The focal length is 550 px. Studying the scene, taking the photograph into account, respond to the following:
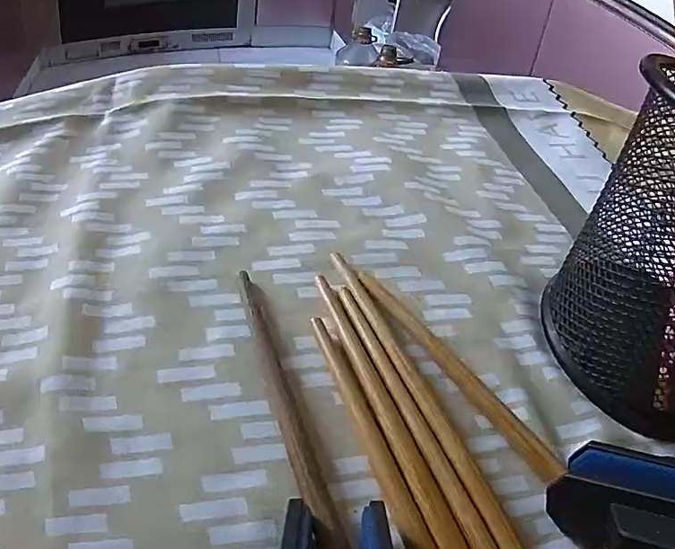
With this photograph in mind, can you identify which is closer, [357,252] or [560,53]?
[357,252]

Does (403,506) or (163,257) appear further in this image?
(163,257)

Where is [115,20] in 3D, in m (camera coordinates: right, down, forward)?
(-0.906, -1.109, 2.025)

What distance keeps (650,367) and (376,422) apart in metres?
0.09

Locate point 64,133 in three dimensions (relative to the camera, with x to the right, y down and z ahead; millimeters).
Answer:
(-126, -71, 232)

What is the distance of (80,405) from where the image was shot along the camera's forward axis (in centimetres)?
13.5

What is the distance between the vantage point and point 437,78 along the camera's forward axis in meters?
0.31

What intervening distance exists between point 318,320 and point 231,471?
5.6cm

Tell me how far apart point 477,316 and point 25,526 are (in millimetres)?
149

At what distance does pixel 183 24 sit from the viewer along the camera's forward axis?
2138 millimetres

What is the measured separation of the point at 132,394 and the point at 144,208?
0.277 feet

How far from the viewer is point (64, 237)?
0.18m

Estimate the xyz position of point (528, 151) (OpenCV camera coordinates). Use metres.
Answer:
(0.101, -0.069, 0.281)

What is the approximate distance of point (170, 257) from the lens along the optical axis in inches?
7.12

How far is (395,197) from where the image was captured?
22.2cm

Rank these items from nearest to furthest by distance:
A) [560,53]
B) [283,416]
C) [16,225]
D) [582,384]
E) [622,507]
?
1. [622,507]
2. [283,416]
3. [582,384]
4. [16,225]
5. [560,53]

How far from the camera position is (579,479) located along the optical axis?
0.12 meters

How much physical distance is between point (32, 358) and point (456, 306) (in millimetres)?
135

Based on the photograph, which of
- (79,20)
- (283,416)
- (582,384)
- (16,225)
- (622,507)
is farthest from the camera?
(79,20)

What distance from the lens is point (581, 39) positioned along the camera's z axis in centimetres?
84.2

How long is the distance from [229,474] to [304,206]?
0.374 ft

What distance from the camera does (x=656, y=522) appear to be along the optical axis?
0.333ft

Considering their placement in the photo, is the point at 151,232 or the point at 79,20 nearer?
the point at 151,232
